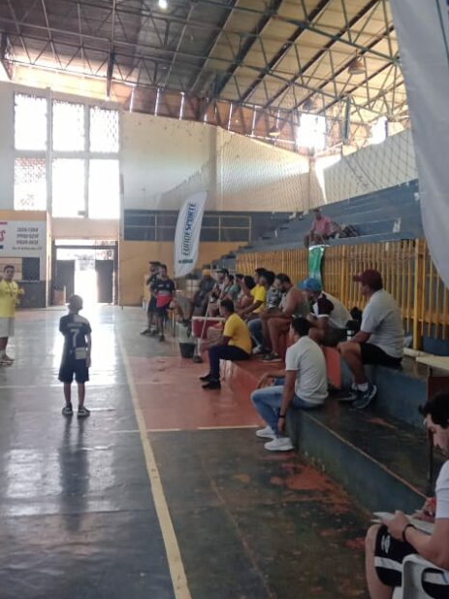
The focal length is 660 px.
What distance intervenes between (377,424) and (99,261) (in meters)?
26.3

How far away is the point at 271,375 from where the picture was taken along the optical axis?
21.4 feet

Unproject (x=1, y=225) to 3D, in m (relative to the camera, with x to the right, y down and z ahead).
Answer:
(-8.26, -2.75, 24.26)

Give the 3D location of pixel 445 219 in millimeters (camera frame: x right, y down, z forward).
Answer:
(763, -276, 2242)

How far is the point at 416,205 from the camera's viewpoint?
1194 centimetres

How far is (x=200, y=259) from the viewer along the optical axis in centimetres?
2639

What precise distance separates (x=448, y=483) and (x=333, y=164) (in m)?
19.7

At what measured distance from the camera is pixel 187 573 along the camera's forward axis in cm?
368

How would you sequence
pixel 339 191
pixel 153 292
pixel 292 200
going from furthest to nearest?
pixel 292 200
pixel 339 191
pixel 153 292

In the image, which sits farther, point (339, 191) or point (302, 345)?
point (339, 191)

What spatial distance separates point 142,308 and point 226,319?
16516 mm

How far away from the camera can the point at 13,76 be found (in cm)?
2764

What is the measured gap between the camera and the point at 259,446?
6.21 metres

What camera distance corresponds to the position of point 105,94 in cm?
2814

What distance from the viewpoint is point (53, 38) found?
77.4 feet

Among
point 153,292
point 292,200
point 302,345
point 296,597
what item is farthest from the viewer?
point 292,200

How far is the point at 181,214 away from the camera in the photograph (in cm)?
1357

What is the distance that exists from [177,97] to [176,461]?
23950 mm

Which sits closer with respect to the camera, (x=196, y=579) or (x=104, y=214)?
(x=196, y=579)

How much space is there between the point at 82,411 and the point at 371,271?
356cm

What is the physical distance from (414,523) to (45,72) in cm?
2876

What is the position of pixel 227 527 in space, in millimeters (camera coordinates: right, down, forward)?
(19, 1433, 4292)

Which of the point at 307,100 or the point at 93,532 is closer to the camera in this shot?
the point at 93,532
